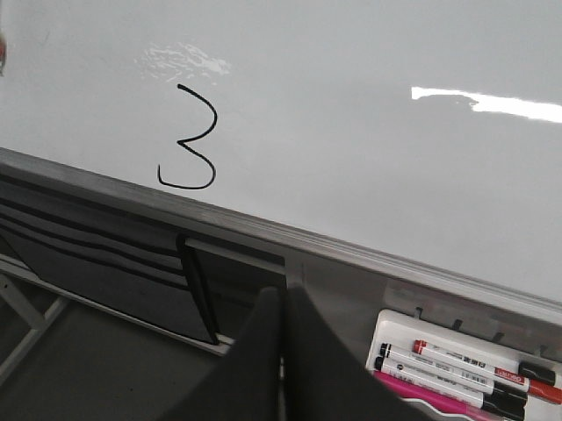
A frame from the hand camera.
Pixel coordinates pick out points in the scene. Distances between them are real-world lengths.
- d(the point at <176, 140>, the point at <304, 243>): 156 mm
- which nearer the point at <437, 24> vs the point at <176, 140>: the point at <437, 24>
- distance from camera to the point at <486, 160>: 320 mm
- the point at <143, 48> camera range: 400 mm
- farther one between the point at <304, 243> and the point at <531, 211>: the point at <304, 243>
